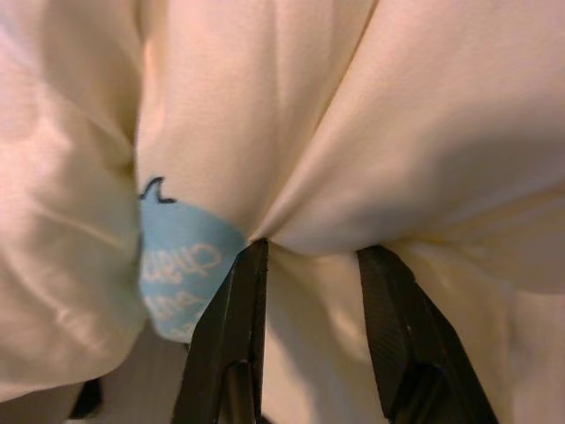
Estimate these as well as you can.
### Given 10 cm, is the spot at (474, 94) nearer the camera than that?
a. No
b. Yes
b

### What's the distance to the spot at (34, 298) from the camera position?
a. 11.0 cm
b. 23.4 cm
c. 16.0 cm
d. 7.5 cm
a

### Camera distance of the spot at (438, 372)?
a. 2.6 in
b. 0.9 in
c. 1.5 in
a

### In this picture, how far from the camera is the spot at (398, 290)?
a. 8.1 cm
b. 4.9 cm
a

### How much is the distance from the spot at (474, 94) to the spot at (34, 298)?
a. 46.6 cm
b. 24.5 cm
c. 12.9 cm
c

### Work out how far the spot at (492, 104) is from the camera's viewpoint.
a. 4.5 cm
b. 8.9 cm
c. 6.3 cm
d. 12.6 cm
c

